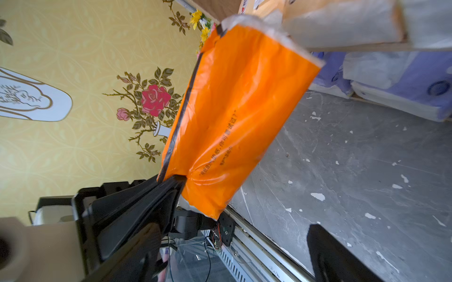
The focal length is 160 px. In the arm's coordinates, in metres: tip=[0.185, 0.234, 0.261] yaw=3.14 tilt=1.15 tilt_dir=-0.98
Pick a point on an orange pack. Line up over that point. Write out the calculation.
Orange pack: at (253, 75)
Going straight down, the gripper lands at: (364, 221)
Gap right in the image ≈ 0.032 m, after correcting for the viewing angle (in raw pixels, the point is left of the landing spot)
Gap up in the image ≈ 0.085 m
Image right, in the arm's axes = (cos(yaw), sin(yaw)) = (cos(3.14), sin(3.14)) = (-1.000, 0.002)
Image up, in the arm's axes = (-sin(yaw), cos(yaw)) = (-0.002, -1.000)
Move = gap right × image right + gap up × image up = 0.032 × (-1.000, 0.002) + 0.085 × (-0.002, -1.000) = (-0.032, -0.085) m
New position = tip + move = (0.185, 0.234) + (-0.032, -0.085) = (0.153, 0.149) m
Length of the move = √((-0.032)² + (-0.085)²) = 0.091 m
Lined up before the move (within 0.02 m)? 0.091 ≥ 0.02, so no
